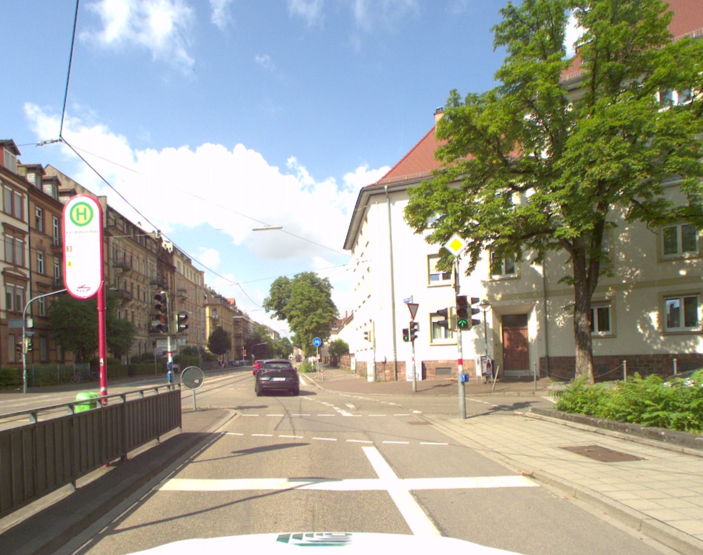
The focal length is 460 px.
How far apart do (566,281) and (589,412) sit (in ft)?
45.4

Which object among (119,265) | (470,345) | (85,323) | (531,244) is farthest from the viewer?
(119,265)

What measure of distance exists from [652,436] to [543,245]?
41.6 feet

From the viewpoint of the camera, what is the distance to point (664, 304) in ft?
67.8

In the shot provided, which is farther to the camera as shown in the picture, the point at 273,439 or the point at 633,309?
the point at 633,309

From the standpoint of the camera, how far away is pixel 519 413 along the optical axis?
12013 mm

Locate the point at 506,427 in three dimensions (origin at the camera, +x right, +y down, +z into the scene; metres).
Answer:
(3.19, 3.10, 9.64)

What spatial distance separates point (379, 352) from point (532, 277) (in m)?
8.23

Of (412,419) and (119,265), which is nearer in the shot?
(412,419)

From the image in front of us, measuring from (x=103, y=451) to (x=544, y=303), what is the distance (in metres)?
21.2

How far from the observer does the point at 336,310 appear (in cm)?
6492

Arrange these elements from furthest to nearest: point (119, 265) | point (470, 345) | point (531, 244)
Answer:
point (119, 265) → point (470, 345) → point (531, 244)

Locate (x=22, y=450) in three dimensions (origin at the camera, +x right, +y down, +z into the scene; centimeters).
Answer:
(-301, 153, 379)

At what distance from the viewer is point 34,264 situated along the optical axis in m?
36.6

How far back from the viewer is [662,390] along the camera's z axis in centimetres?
785

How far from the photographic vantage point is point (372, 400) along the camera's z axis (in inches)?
637

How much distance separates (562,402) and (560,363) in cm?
1261

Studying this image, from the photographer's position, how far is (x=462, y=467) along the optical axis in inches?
248

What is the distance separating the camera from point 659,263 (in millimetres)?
21007

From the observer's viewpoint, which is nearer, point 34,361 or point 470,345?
point 470,345

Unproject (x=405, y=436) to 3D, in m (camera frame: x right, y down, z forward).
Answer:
(1.04, 3.11, 8.97)

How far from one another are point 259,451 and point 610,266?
19.6 m

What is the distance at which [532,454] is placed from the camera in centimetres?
711
